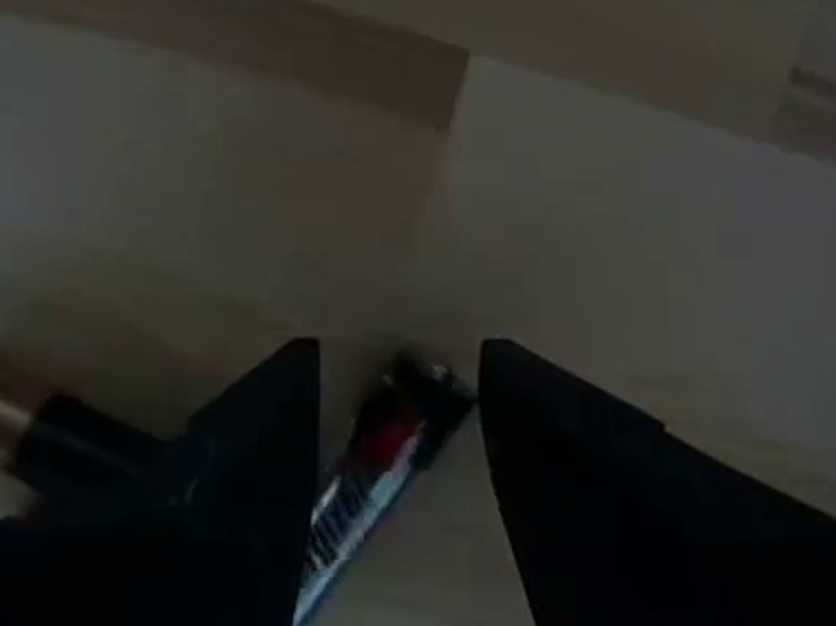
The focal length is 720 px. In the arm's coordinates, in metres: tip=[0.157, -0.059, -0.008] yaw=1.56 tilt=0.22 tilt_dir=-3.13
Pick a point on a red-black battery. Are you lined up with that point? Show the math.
Red-black battery: at (369, 466)
Where the gripper would land: (400, 348)
Offset right in the picture ~ -0.005 m
Offset up in the picture ~ -0.019 m
Picture right, in the arm's axes = (cos(yaw), sin(yaw)) = (cos(1.56), sin(1.56)) = (0.011, 1.000)
Picture up, in the arm's axes = (-sin(yaw), cos(yaw)) = (-1.000, 0.011)
Move = offset right * picture right + offset up * picture up = -0.005 * (0.011, 1.000) + (-0.019) * (-1.000, 0.011) = (0.019, -0.005) m
New position = tip + move = (0.157, -0.059) + (0.019, -0.005) = (0.176, -0.064) m
Distance to move = sqrt(0.019**2 + (-0.005)**2) = 0.01965 m
Lined up (within 0.02 m)? 0.01965 < 0.02, so yes
